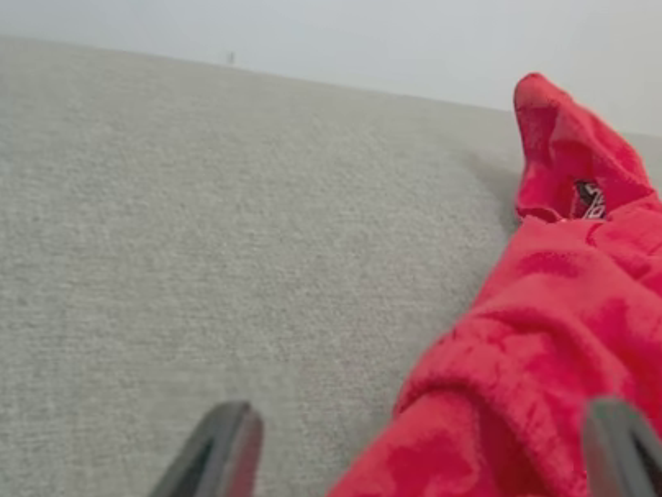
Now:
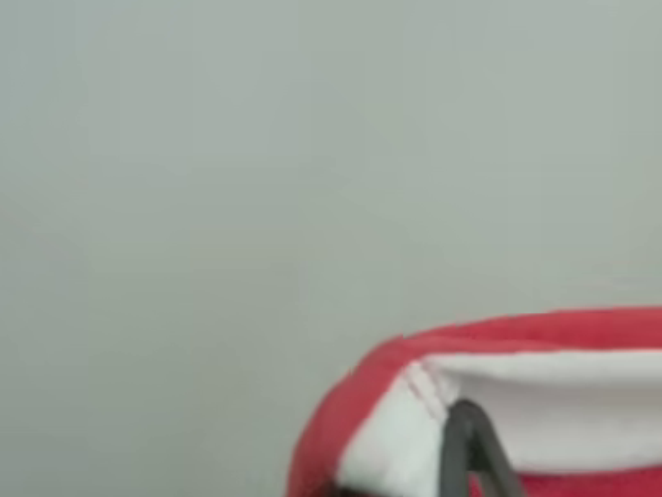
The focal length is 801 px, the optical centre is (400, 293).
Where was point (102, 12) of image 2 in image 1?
out of view
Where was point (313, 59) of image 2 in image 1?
out of view
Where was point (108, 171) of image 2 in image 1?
out of view
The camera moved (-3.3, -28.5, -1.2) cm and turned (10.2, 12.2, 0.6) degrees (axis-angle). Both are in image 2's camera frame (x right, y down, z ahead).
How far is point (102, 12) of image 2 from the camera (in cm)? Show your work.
In image 1: out of view, so can't triangulate
Depth by eye ~ 37.3 cm
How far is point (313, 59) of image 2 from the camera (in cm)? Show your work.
In image 1: out of view, so can't triangulate
Depth by eye ~ 44.5 cm
